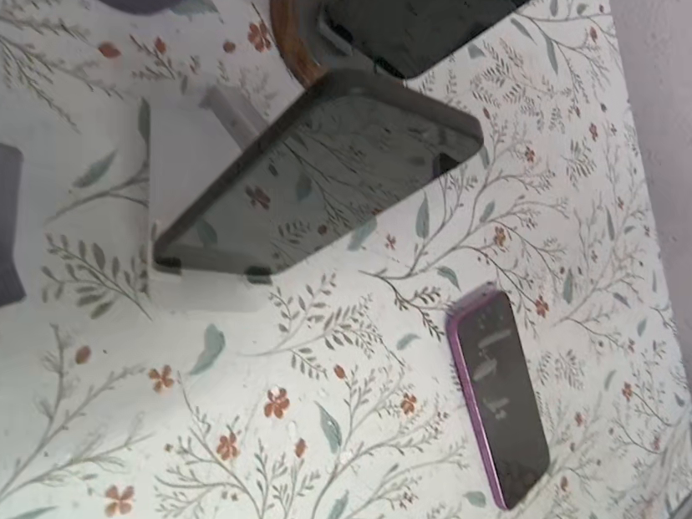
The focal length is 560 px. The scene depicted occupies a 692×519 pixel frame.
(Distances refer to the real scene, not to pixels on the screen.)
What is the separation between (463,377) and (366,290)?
10.3 cm

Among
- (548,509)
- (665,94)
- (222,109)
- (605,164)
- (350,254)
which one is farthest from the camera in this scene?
(665,94)

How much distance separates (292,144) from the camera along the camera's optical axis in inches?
7.10

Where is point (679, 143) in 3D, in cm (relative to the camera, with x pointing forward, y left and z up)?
(68.5, -39.6, 12.8)

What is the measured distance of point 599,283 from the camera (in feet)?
1.84

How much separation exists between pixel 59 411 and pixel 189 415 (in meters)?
0.06

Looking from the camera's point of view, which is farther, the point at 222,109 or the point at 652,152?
the point at 652,152

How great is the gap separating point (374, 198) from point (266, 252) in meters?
0.07

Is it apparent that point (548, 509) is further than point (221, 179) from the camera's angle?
Yes

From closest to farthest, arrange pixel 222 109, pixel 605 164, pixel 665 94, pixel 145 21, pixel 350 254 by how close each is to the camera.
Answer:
1. pixel 222 109
2. pixel 145 21
3. pixel 350 254
4. pixel 605 164
5. pixel 665 94

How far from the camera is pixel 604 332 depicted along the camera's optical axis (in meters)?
0.56

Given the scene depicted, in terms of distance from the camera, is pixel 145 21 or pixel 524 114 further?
pixel 524 114

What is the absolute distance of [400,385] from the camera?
371mm

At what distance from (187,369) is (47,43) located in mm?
158

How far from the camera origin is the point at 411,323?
38.6 cm

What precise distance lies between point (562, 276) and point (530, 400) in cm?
12.6

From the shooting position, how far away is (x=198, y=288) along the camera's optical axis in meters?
0.28

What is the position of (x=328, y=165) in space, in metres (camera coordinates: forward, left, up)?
(0.197, 0.007, 0.030)

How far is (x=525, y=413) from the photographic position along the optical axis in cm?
44.2

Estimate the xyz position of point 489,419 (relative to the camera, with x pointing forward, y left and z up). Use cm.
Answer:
(41.0, -10.4, -11.1)

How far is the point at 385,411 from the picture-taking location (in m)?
0.36

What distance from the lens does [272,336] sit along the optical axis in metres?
0.32

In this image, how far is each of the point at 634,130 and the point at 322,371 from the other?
0.52 m
